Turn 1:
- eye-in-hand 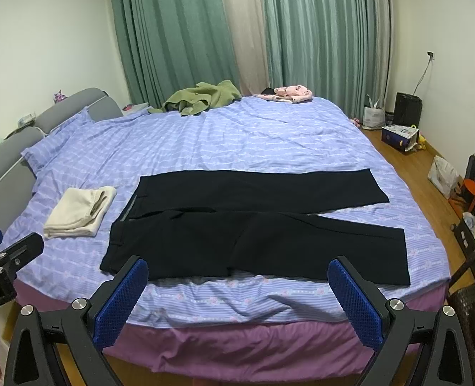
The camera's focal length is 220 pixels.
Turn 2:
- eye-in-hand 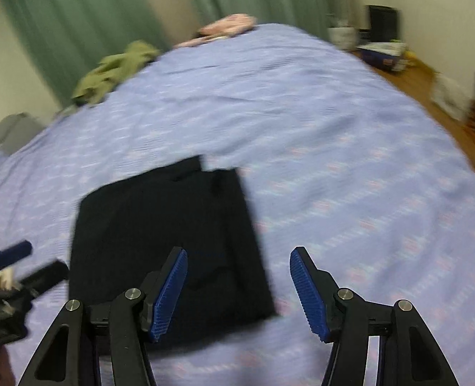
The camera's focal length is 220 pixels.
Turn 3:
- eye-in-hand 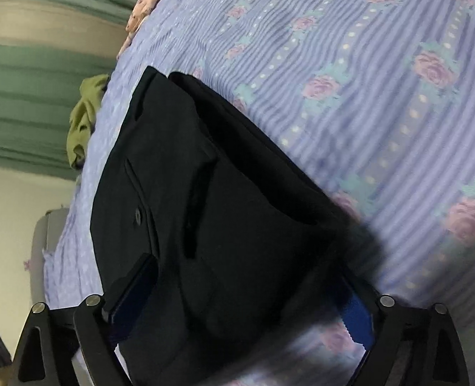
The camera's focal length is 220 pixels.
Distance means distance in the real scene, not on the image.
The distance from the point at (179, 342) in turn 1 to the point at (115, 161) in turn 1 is 0.95 m.
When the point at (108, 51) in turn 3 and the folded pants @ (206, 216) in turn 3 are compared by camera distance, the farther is the point at (108, 51) in turn 3.
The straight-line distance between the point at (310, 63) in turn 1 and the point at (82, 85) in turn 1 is 2.44 m.
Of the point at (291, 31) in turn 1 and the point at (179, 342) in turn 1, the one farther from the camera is the point at (291, 31) in turn 1.
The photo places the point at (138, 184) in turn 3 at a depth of 0.19 m.
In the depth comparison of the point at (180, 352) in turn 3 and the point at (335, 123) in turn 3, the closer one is the point at (335, 123) in turn 3.
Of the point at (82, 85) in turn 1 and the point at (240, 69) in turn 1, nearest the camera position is the point at (82, 85) in turn 1.
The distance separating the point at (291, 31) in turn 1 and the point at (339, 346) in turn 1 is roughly 2.55 m.
